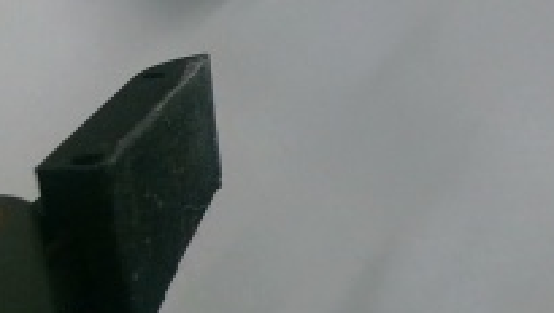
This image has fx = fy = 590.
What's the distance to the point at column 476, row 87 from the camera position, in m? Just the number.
0.208
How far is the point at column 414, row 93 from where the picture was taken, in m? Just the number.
0.212
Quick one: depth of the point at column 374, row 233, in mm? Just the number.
198
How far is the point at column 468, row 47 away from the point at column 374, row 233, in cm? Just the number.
8.0
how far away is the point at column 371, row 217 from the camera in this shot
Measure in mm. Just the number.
200
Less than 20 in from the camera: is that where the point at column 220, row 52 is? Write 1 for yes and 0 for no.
1
